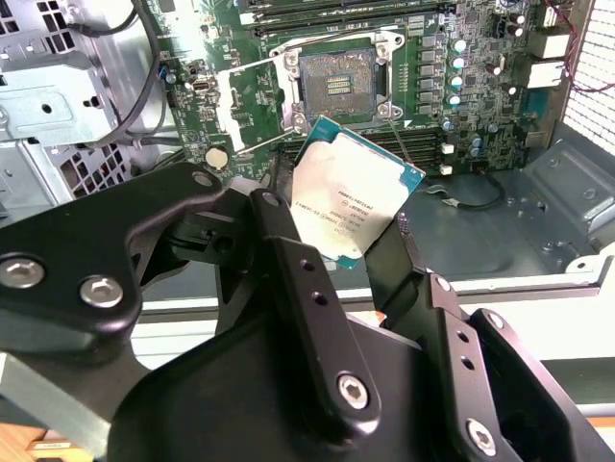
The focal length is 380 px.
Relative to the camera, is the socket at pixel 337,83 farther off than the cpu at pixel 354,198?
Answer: yes
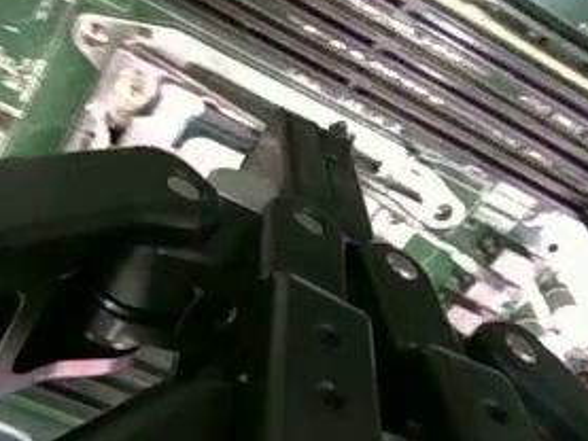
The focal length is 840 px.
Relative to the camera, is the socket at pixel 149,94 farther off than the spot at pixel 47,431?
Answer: no
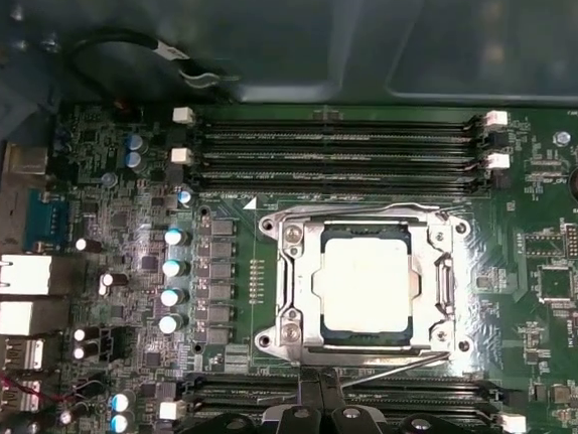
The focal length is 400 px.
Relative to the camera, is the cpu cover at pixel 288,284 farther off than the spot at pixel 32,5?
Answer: yes
